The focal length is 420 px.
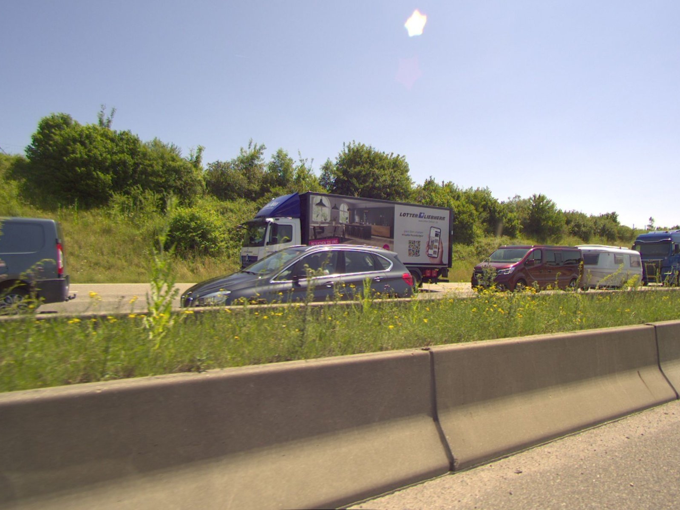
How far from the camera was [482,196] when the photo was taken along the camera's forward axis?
4745 cm

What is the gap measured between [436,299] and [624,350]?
6.82ft

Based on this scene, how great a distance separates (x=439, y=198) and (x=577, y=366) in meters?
37.0

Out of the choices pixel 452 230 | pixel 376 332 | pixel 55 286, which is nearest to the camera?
pixel 376 332

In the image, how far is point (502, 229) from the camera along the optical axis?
4546 centimetres

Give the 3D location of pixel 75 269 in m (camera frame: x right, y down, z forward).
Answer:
(-5.28, 0.27, 8.24)

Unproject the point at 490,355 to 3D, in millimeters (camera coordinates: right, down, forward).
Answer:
(1253, 807, 3506)

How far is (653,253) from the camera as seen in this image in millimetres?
30562

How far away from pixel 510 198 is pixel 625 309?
51728 millimetres

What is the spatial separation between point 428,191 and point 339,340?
134 feet

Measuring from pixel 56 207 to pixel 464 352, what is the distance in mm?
27793

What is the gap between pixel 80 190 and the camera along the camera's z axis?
86.8ft

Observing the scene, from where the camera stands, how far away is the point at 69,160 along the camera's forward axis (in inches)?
989

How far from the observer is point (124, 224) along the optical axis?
25.2 metres

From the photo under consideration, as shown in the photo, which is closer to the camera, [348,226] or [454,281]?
[454,281]

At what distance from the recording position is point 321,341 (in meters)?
3.23

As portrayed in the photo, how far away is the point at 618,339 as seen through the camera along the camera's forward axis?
4.57 metres

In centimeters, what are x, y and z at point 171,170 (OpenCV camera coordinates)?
(-1177, -569, 2907)

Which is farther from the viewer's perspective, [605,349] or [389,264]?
[389,264]

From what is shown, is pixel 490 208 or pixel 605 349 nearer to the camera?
pixel 605 349

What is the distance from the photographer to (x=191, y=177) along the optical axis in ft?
95.4

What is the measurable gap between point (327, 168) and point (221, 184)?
936cm

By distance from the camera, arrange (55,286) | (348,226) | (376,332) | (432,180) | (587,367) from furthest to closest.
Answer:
1. (432,180)
2. (348,226)
3. (55,286)
4. (587,367)
5. (376,332)
